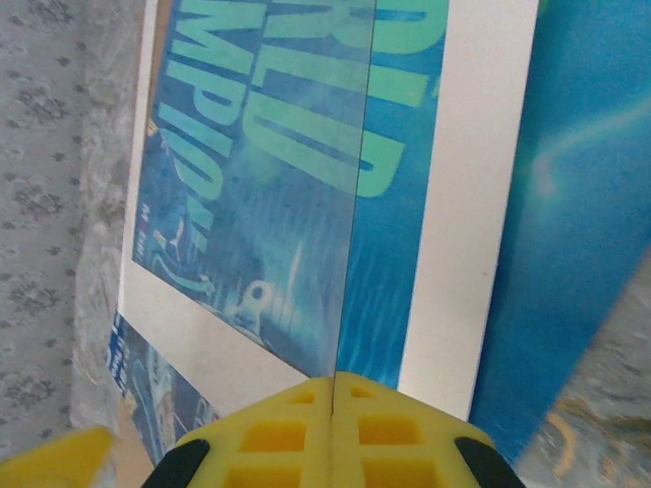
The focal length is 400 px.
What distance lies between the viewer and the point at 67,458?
219mm

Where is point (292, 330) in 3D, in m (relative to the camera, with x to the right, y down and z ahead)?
(-0.015, 0.038, 0.175)

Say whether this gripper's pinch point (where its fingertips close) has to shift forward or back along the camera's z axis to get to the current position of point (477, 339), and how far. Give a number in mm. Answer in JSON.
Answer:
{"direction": "forward", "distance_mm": 20}

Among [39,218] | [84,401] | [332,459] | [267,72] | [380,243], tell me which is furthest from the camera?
[39,218]

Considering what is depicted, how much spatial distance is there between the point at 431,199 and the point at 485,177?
1.8 centimetres

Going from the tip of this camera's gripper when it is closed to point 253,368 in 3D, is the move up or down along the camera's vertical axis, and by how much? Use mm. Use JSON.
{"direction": "down", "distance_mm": 26}

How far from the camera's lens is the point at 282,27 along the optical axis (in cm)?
18.3

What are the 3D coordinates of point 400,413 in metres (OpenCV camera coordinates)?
(0.013, 0.030, 0.071)

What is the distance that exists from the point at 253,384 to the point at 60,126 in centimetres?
44.9

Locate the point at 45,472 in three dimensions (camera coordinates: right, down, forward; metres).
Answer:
(-0.152, 0.123, 0.213)

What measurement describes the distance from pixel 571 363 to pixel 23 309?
21.66 inches

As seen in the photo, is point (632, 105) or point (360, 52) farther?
point (360, 52)

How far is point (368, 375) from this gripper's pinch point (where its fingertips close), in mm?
52

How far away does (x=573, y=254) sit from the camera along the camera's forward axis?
3.86 inches

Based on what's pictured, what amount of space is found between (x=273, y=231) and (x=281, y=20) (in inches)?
3.85

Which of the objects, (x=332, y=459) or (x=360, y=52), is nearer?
(x=332, y=459)

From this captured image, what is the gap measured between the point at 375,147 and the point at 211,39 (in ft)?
0.49

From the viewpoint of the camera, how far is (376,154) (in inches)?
5.57

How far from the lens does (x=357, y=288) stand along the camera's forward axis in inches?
5.80

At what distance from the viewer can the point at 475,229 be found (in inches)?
4.52

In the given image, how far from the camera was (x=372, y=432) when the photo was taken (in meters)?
0.07

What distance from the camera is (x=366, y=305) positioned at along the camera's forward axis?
0.472ft

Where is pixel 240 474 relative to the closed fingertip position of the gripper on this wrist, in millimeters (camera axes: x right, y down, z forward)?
(-14, -1, -35)

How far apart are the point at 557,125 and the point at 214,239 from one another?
175 mm

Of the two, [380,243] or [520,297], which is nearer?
[520,297]

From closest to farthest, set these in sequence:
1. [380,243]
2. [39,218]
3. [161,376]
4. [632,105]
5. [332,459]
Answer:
[332,459], [632,105], [380,243], [161,376], [39,218]

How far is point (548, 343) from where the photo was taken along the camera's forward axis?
0.335 ft
